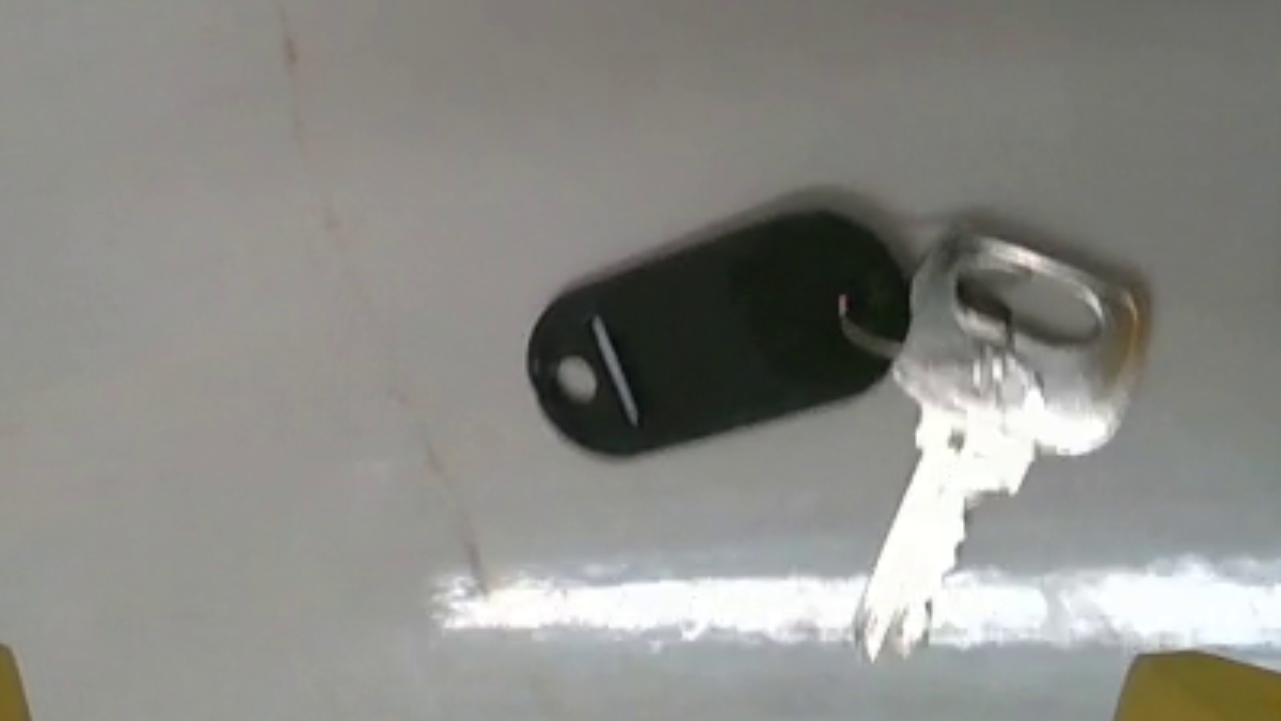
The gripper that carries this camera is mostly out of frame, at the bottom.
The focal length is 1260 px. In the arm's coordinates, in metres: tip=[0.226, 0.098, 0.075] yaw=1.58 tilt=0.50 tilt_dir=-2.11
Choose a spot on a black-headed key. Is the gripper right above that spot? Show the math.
Black-headed key: at (718, 328)
Where the gripper would land: (783, 445)
Offset right in the picture ≈ -0.007 m
Offset up in the picture ≈ 0.014 m
Picture right, in the arm's axes = (cos(yaw), sin(yaw)) = (cos(1.58), sin(1.58)) = (-0.009, 1.000)
Picture up, in the arm's axes = (-sin(yaw), cos(yaw)) = (-1.000, -0.009)
Move = offset right × picture right + offset up × picture up = -0.007 × (-0.009, 1.000) + 0.014 × (-1.000, -0.009) = (-0.014, -0.007) m
Target = tip + move = (0.226, 0.098) + (-0.014, -0.007) = (0.212, 0.091) m
Length of the move = √((-0.014)² + (-0.007)²) = 0.016 m
Lined up (within 0.02 m)? 0.016 < 0.02, so yes
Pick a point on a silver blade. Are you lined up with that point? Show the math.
Silver blade: at (943, 507)
Where the gripper would land: (783, 445)
Offset right in the picture ≈ 0.019 m
Offset up in the picture ≈ -0.004 m
Picture right, in the arm's axes = (cos(yaw), sin(yaw)) = (cos(1.58), sin(1.58)) = (-0.009, 1.000)
Picture up, in the arm's axes = (-sin(yaw), cos(yaw)) = (-1.000, -0.009)
Move = offset right × picture right + offset up × picture up = 0.019 × (-0.009, 1.000) + (-0.004) × (-1.000, -0.009) = (0.004, 0.019) m
Target = tip + move = (0.226, 0.098) + (0.004, 0.019) = (0.230, 0.117) m
Length of the move = √(0.004² + 0.019²) = 0.019 m
Lined up (within 0.02 m)? 0.019 < 0.02, so yes
